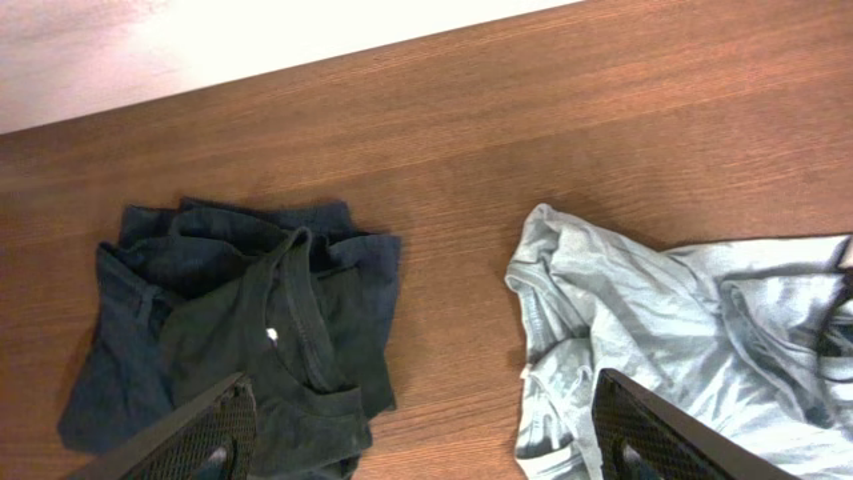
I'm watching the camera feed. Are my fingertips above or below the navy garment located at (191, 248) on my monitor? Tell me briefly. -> In the image, the fingertips are below the navy garment located at (191, 248).
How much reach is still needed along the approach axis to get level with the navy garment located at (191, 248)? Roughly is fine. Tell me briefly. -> Close to 29 cm.
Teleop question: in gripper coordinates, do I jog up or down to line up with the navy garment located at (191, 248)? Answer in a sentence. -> Go down.
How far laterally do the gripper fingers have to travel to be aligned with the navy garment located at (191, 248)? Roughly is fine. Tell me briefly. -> 22 cm to the left, approximately.
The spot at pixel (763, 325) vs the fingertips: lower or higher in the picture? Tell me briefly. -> The spot at pixel (763, 325) is higher in the picture.
